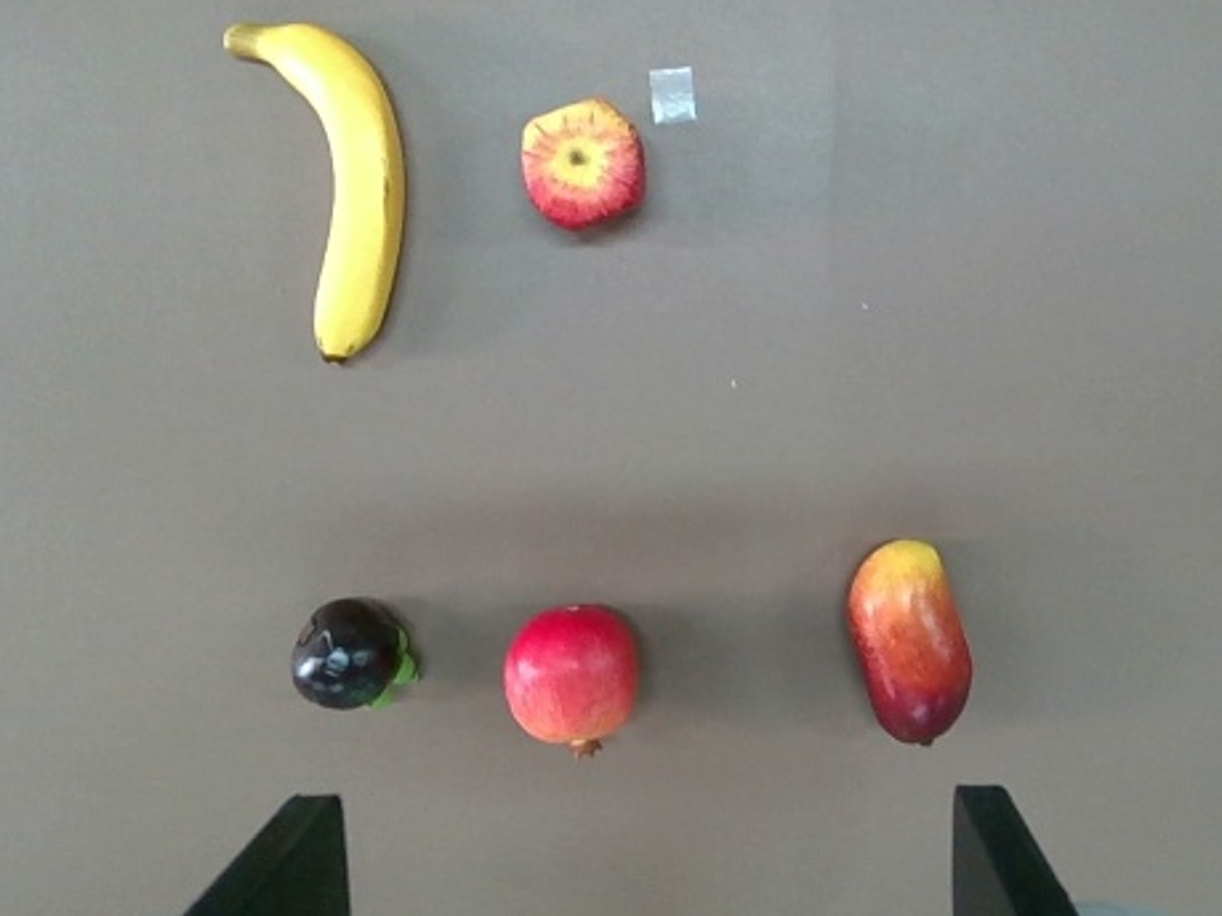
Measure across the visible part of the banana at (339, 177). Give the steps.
True size: about 16.3 cm
Edge pixels: (292, 24), (382, 317)
Apparent size = sqrt((382 - 292)^2 + (317 - 24)^2) = 307 px
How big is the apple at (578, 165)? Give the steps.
True size: about 6.4 cm
Edge pixels: (524, 184), (640, 145)
Apparent size = sqrt((640 - 524)^2 + (184 - 145)^2) = 122 px
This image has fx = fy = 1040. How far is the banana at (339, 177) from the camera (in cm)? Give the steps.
Distance = focal length * true size / apparent size = 1040 * 16.3 / 307 = 55.2 cm
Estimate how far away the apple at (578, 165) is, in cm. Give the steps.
Distance = focal length * true size / apparent size = 1040 * 6.4 / 122 = 54.6 cm
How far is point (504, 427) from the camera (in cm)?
61.3
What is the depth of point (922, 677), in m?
0.584
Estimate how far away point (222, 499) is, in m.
0.617
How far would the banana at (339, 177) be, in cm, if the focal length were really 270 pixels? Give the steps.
Distance = focal length * true size / apparent size = 270 * 16.3 / 307 = 14.3 cm
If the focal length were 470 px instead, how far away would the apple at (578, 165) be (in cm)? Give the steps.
Distance = focal length * true size / apparent size = 470 * 6.4 / 122 = 24.7 cm
